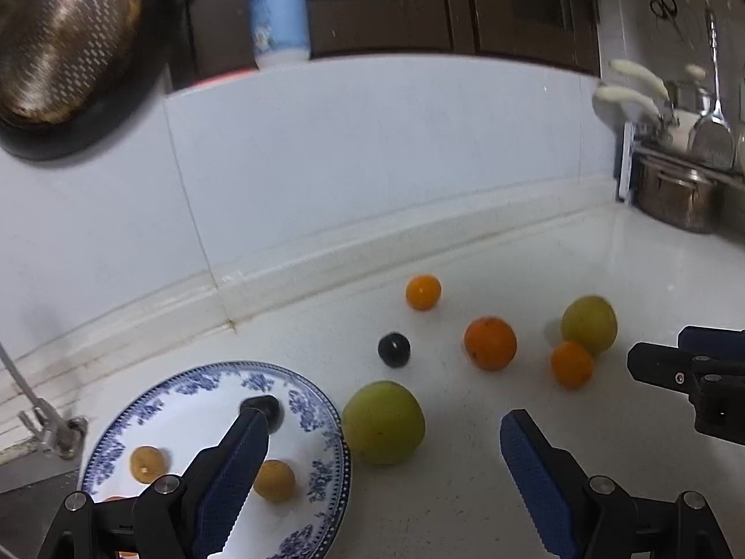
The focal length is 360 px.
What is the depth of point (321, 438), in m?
0.217
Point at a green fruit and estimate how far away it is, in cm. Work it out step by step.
Pixel: (383, 418)
Edge pixels: (342, 423), (424, 423)
Span in the image = 424 - 342 = 82 px
Real span ≈ 4.6 cm
Depth = focal length · real span / span in the image = 360 · 4.6 / 82 = 20.2 cm
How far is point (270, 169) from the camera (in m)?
0.315
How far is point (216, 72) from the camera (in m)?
0.286
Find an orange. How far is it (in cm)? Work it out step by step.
Pixel: (489, 339)
Edge pixels: (478, 318), (503, 368)
Span in the image = √((503 - 478)² + (368 - 318)²) = 56 px
Real span ≈ 4.1 cm
Depth = focal length · real span / span in the image = 360 · 4.1 / 56 = 26.4 cm
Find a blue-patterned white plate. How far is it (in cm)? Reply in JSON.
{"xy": [280, 543], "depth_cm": 16.0}
